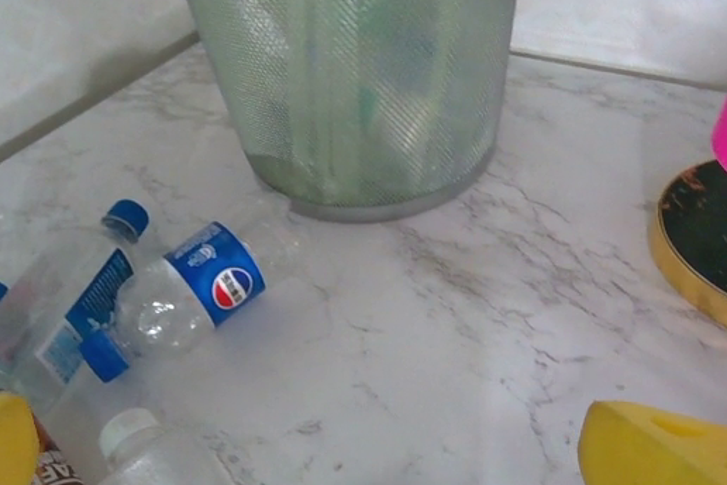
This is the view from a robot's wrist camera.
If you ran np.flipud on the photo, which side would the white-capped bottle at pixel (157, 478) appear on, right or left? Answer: left
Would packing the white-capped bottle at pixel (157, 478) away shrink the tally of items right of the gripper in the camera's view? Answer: no
